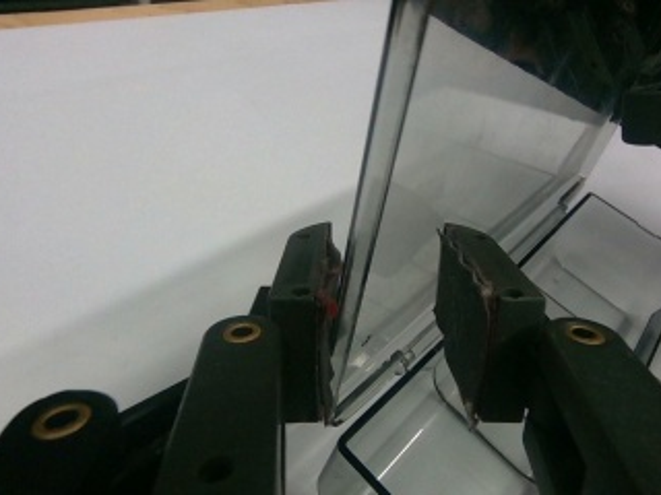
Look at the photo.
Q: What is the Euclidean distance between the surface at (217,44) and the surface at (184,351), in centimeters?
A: 25.4 cm or so.
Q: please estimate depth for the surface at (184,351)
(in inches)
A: Depth: 6.5 in.
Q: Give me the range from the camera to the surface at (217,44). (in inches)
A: It's about 13.1 in away.
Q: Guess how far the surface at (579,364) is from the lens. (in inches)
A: The depth is 2.4 in.
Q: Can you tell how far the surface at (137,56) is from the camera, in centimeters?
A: 29.8 cm from the camera.
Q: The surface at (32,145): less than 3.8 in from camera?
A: No.
